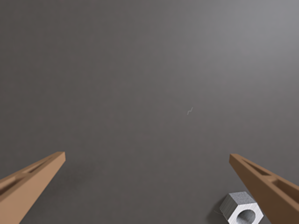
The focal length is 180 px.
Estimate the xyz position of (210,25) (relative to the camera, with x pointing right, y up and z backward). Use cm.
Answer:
(5.9, 8.4, -17.7)

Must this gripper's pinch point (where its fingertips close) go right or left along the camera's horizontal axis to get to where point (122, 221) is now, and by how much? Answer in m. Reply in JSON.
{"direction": "left", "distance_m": 0.030}

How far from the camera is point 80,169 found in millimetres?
194

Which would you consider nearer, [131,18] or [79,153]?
[131,18]

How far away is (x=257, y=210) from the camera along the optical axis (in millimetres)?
211

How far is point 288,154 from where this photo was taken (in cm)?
22.4

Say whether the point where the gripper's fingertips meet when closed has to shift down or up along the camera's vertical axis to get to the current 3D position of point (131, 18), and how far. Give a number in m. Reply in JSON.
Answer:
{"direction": "up", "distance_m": 0.112}

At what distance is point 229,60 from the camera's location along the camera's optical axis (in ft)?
0.616

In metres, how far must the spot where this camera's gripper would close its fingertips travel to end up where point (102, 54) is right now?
0.111

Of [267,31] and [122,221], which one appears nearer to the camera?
[267,31]

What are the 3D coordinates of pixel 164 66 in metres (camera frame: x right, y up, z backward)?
(0.014, 0.045, -0.181)

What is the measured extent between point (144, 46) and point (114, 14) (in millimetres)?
38

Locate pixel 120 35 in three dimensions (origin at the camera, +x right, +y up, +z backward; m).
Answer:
(-0.026, 0.071, -0.169)

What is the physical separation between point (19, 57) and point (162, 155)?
16.7 centimetres

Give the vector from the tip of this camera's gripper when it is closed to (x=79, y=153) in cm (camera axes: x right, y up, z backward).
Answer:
(-7.1, -1.7, -8.4)

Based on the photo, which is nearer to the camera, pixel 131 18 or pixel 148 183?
pixel 131 18

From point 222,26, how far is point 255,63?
0.053 metres

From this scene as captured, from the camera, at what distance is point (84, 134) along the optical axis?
186mm

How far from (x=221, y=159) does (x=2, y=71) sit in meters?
0.239

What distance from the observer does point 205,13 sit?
17.4cm

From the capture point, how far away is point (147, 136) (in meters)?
0.195

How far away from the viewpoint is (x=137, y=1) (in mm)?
164

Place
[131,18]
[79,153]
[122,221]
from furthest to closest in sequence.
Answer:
[122,221], [79,153], [131,18]

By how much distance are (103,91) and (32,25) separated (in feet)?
0.266

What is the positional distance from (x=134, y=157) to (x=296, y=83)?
19.6cm

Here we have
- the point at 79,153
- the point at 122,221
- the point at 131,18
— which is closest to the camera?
the point at 131,18

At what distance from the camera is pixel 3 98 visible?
6.62 inches
